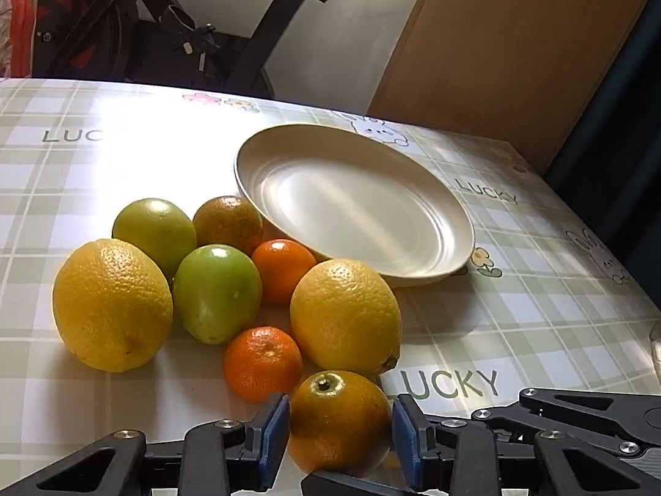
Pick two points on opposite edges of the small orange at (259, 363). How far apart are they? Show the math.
Real size ≈ 3.6 cm
Edges: (224, 377), (298, 350)
Size in the image = √((298 − 224)² + (377 − 350)²) = 79 px
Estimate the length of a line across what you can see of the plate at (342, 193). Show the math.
Real size ≈ 18.7 cm
Edges: (239, 151), (472, 251)
Size in the image = √((472 − 239)² + (251 − 151)²) = 254 px
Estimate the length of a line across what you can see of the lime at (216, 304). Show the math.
Real size ≈ 4.7 cm
Edges: (216, 245), (216, 343)
Size in the image = 343 − 245 = 98 px
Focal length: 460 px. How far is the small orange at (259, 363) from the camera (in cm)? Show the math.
Distance from the camera = focal length × real size ÷ size in the image = 460 × 3.6 ÷ 79 = 21.0 cm
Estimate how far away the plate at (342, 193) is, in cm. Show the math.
Distance from the camera = focal length × real size ÷ size in the image = 460 × 18.7 ÷ 254 = 33.9 cm
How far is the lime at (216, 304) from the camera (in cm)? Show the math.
Distance from the camera = focal length × real size ÷ size in the image = 460 × 4.7 ÷ 98 = 22.1 cm
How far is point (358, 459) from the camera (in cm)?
13.8
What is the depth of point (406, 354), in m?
0.267
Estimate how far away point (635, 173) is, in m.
0.546
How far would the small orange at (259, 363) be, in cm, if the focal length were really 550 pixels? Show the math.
Distance from the camera = focal length × real size ÷ size in the image = 550 × 3.6 ÷ 79 = 25.1 cm
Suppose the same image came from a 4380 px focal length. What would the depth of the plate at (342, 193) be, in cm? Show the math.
Distance from the camera = focal length × real size ÷ size in the image = 4380 × 18.7 ÷ 254 = 322.5 cm
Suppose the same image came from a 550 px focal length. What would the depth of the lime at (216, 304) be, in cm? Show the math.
Distance from the camera = focal length × real size ÷ size in the image = 550 × 4.7 ÷ 98 = 26.4 cm
